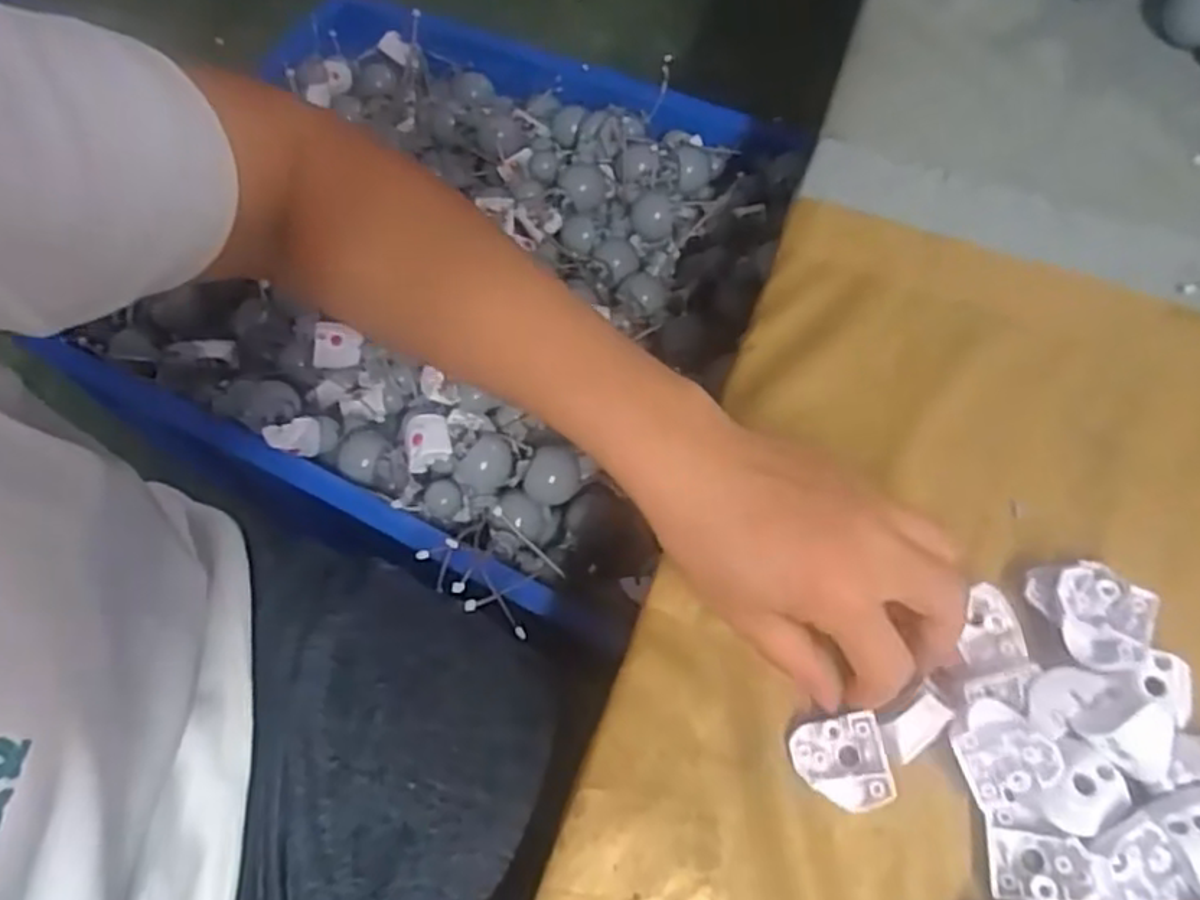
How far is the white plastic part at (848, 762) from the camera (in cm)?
31.2
